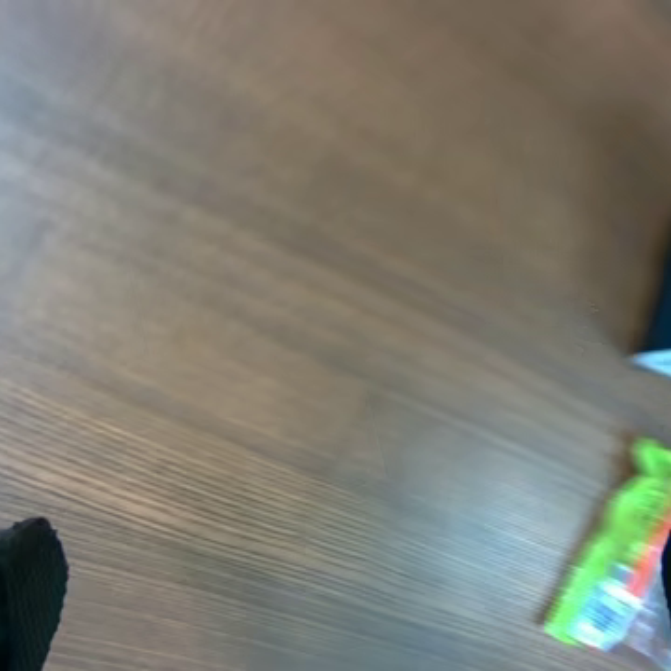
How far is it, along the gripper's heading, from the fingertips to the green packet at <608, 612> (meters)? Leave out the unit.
0.170
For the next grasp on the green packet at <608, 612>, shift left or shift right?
right
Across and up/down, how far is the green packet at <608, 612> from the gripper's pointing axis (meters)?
right by 0.139, then down by 0.222
